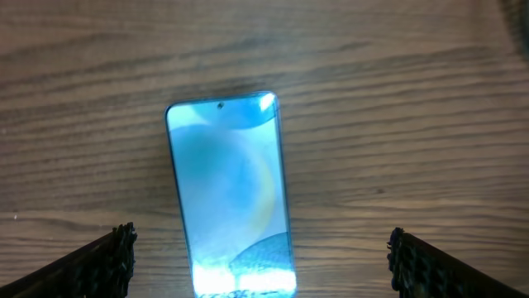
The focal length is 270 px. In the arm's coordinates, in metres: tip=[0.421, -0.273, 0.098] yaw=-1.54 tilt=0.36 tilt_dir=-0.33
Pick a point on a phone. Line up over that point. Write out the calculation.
Phone: pixel (231, 190)
Where the gripper would land: (246, 181)
Gap right in the picture: about -0.010 m
Gap up in the picture: about -0.007 m
Picture right, in the arm's axes = (cos(yaw), sin(yaw)) = (cos(-1.54), sin(-1.54)) = (0.031, -1.000)
Picture up, in the arm's axes = (-sin(yaw), cos(yaw)) = (1.000, 0.031)
Move = gap right * picture right + gap up * picture up = -0.010 * (0.031, -1.000) + (-0.007) * (1.000, 0.031) = (-0.007, 0.010) m
Goal = tip + move = (0.421, -0.273) + (-0.007, 0.010) = (0.414, -0.263) m
Length of the move = sqrt((-0.007)^2 + 0.010^2) = 0.012 m
Lined up already (within 0.02 m)? 0.012 < 0.02, so yes
